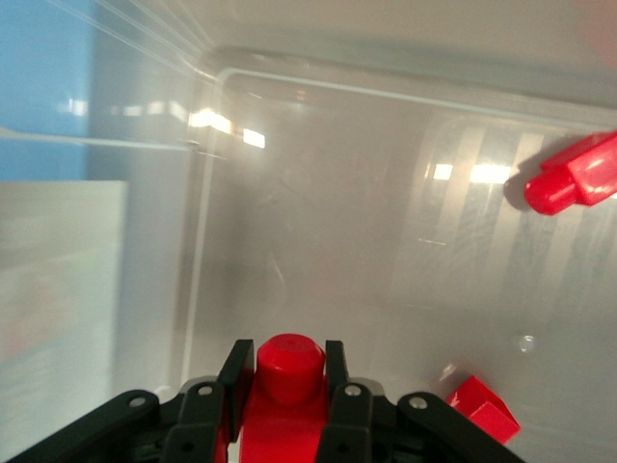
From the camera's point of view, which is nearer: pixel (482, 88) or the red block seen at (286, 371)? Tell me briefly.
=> The closer one is the red block seen at (286, 371).
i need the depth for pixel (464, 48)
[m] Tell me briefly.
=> Pixel (464, 48) sits about 0.238 meters away.
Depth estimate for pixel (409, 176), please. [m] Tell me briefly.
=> That's 0.257 meters.
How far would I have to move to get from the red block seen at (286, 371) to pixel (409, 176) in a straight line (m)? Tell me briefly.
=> About 0.170 meters apart.
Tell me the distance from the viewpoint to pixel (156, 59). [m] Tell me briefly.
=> Roughly 0.261 meters.
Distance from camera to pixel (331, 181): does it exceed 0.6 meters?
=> no
